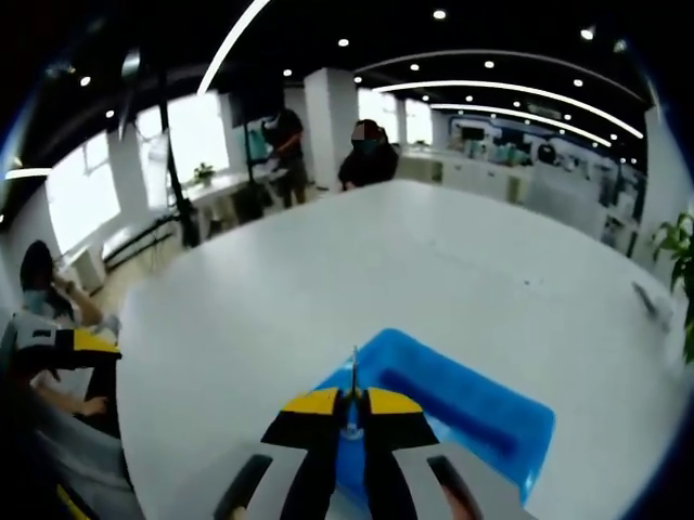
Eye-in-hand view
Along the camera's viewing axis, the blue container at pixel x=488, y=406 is 0.139 metres out.
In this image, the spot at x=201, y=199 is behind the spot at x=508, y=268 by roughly 1.253 metres.
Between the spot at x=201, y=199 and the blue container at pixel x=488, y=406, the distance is 2.164 metres.
